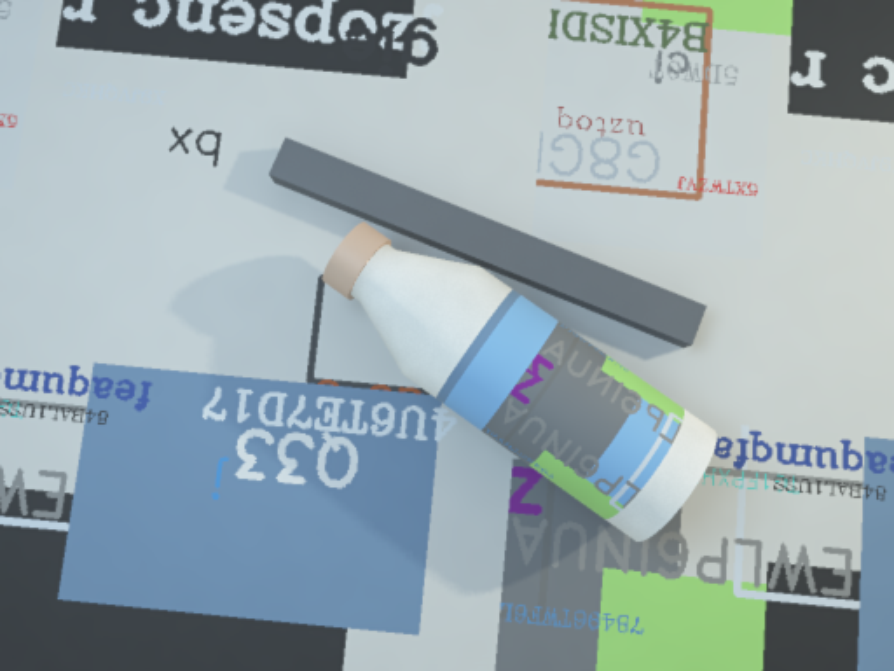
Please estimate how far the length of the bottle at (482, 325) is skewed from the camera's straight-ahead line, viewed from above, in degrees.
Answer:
54
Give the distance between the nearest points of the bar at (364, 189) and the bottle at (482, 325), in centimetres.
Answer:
1.0
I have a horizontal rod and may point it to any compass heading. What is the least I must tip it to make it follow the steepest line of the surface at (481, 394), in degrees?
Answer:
38
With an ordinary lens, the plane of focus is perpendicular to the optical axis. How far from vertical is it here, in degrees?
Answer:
83
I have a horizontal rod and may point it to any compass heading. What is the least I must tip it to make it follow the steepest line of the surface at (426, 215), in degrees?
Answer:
0
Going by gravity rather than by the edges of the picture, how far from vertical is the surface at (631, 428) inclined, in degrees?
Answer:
80
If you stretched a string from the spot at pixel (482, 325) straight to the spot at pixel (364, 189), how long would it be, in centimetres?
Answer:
9.2
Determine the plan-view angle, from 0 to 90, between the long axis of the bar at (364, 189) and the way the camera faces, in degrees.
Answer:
67
